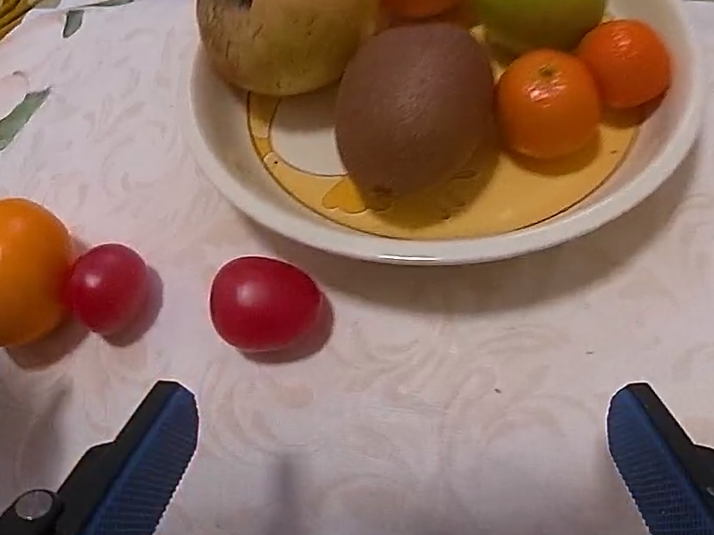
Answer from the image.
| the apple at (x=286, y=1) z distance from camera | 16.2 centimetres |
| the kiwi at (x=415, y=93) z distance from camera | 15.8 centimetres |
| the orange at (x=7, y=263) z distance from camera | 15.5 centimetres |
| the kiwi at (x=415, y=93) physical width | 4.9 centimetres |
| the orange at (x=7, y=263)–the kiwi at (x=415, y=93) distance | 15.0 centimetres |
